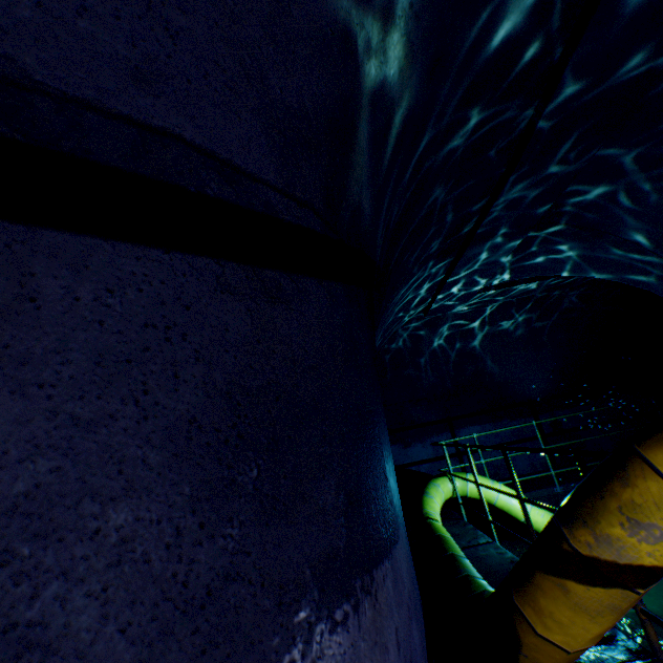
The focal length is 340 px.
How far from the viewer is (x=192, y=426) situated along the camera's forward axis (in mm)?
540

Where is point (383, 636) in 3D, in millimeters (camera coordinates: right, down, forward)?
(115, 675, 741)

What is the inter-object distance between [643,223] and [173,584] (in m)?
5.59

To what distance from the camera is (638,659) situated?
210 centimetres

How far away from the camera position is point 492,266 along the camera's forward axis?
17.6ft

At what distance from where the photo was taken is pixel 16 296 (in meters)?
0.45

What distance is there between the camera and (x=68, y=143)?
20.7 inches

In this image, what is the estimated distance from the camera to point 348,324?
1.02 metres

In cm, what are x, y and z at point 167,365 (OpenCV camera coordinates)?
(-26, 5, 54)

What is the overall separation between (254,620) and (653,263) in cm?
591

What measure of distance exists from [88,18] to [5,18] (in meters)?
0.12

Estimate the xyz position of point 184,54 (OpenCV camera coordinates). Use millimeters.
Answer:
(-286, -540, 654)

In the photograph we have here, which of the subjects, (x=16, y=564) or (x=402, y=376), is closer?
(x=16, y=564)

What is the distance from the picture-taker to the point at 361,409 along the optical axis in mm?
970

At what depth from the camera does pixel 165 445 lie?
505 millimetres

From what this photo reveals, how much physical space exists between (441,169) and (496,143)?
764 mm

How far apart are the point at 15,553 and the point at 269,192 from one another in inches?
29.2

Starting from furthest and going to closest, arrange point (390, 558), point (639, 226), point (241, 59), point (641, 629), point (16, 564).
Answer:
point (639, 226) > point (641, 629) > point (390, 558) > point (241, 59) > point (16, 564)

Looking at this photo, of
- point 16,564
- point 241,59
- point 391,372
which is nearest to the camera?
point 16,564

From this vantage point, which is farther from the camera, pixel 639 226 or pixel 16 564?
pixel 639 226

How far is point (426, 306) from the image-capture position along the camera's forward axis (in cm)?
690

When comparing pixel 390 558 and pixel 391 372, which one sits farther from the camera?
pixel 391 372

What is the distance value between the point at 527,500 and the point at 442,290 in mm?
3503
